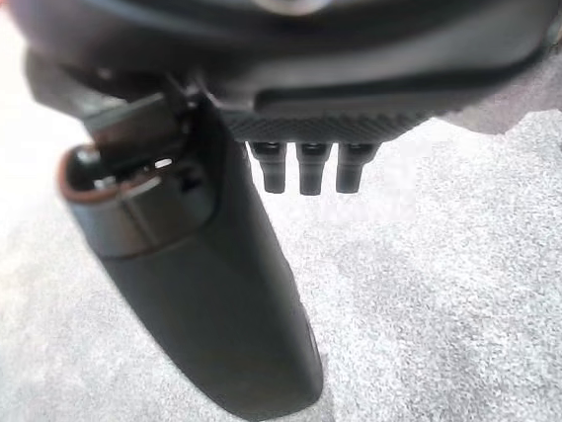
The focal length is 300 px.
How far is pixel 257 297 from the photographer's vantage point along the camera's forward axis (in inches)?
2.89

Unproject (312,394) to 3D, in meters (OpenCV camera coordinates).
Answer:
(0.010, 0.062, 0.100)

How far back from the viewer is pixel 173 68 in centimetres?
5.1

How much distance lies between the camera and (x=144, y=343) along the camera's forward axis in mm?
565

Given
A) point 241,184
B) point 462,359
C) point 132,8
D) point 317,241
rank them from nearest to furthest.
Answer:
point 132,8
point 241,184
point 462,359
point 317,241

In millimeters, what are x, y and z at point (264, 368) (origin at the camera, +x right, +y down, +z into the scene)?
(-5, 44, 84)

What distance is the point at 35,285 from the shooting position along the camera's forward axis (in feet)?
2.387

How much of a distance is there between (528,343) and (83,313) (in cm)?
77.8

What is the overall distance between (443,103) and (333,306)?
43.5 cm

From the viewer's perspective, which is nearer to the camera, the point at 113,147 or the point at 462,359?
the point at 113,147

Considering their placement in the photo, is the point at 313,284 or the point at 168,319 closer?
the point at 168,319

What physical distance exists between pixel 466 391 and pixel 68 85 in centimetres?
47.8

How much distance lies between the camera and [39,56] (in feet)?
0.157

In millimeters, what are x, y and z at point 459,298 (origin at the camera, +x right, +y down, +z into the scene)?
(244, 120, 406)

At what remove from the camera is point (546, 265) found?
1.258 ft

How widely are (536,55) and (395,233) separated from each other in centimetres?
43.7

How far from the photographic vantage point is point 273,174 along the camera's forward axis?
20.3 centimetres

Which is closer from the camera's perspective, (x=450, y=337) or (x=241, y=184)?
(x=241, y=184)

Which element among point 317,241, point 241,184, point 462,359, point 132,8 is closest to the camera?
point 132,8

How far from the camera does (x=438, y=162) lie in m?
0.501

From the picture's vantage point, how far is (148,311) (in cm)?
6.7

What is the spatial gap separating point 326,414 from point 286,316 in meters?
0.418

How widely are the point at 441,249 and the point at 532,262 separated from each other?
11.0 centimetres
